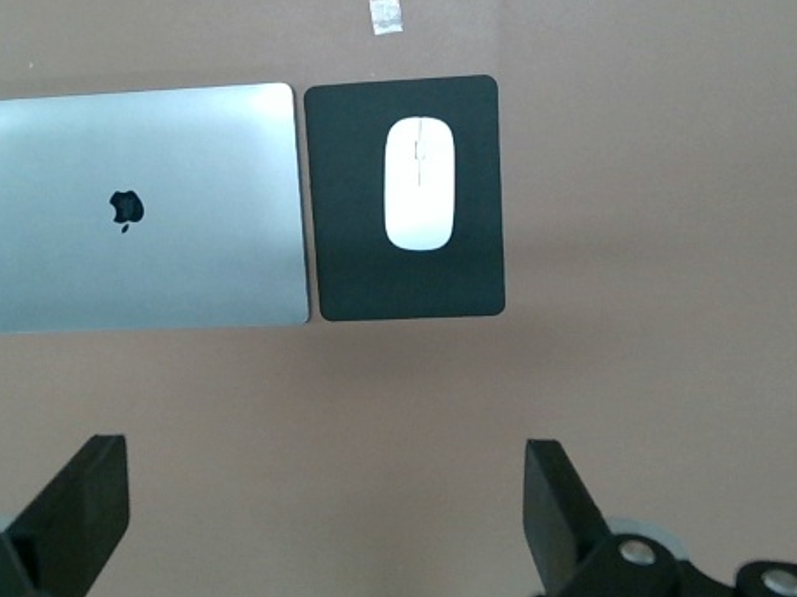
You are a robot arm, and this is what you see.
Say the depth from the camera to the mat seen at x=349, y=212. 0.58 m
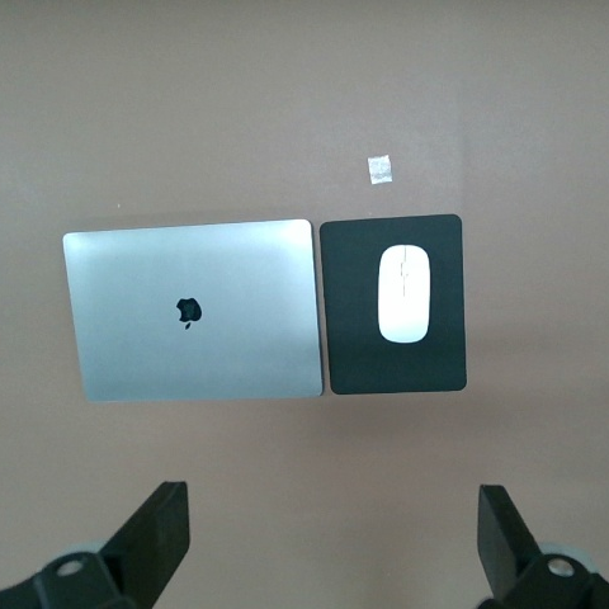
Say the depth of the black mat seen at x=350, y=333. 0.58 m
